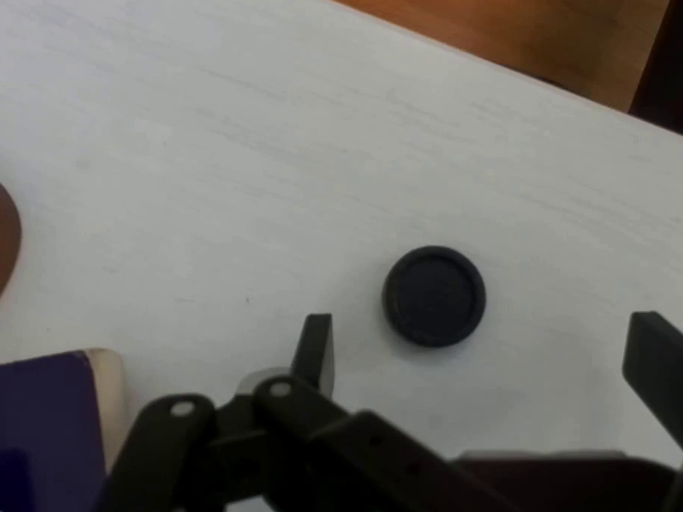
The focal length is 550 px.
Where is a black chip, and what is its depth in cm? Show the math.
Position in the image: (434, 296)
Opposite edges: (382, 297), (486, 297)
Apparent size = 486 - 382 = 104 px
Real size: about 3.2 cm
Depth = focal length * real size / apparent size = 550 * 3.2 / 104 = 16.9 cm
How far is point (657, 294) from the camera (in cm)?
17.9
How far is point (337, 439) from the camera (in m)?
0.091
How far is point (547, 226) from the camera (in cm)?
17.9
